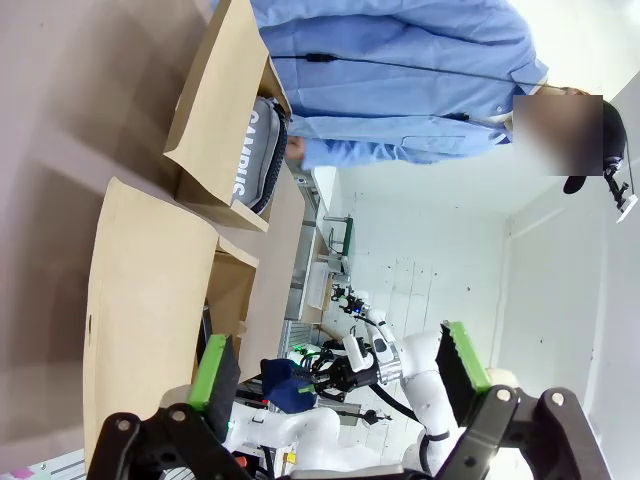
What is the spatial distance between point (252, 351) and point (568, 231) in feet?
9.445

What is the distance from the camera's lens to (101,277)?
242 millimetres

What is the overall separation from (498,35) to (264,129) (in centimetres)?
48.1

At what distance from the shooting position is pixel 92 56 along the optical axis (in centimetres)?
26.6

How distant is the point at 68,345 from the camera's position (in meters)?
0.297

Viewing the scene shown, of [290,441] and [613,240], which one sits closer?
[290,441]

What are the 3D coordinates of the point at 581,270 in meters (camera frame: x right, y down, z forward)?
(2.070, 0.199, 2.346)

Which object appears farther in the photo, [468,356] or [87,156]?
[87,156]

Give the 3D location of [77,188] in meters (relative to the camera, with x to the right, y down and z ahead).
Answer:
(-0.234, -0.055, 0.293)

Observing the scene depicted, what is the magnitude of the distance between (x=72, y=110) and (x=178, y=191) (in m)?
0.221

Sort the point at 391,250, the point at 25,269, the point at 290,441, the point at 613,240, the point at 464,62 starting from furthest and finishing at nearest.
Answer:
1. the point at 391,250
2. the point at 613,240
3. the point at 290,441
4. the point at 464,62
5. the point at 25,269

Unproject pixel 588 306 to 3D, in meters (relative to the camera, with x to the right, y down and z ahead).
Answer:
(2.020, 0.460, 2.176)

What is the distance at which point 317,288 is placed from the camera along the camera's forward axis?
2.399 metres

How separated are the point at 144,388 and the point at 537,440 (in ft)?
1.060

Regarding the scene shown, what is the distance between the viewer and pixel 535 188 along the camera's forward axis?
3048 millimetres

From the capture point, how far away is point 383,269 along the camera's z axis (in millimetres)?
3637

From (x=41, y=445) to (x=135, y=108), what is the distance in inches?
14.92

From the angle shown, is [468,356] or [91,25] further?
[91,25]

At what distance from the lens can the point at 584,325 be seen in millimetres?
2178

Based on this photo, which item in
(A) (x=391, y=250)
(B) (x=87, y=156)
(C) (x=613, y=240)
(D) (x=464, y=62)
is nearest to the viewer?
(B) (x=87, y=156)

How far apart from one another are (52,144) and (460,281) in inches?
148.12

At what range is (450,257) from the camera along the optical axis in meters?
3.621

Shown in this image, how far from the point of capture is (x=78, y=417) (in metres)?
0.306
